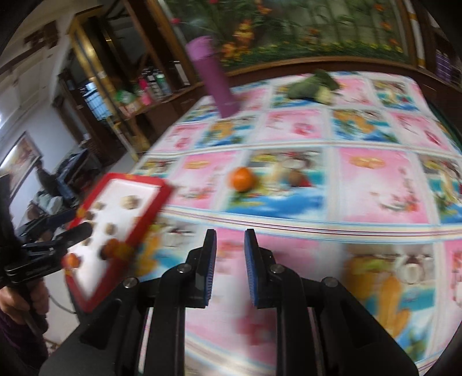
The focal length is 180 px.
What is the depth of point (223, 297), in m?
0.15
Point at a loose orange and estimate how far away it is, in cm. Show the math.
Location: (242, 179)
Edges: (232, 188), (252, 172)
Apparent size = √((252 - 232)² + (188 - 172)²) = 26 px
Real size ≈ 3.3 cm
Depth = focal length · real size / apparent size = 180 · 3.3 / 26 = 22.8 cm
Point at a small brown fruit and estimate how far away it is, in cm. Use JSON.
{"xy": [294, 176], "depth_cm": 20.3}
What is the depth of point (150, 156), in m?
0.44
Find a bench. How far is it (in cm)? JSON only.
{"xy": [375, 185], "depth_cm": 16.4}
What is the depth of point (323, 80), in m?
0.30
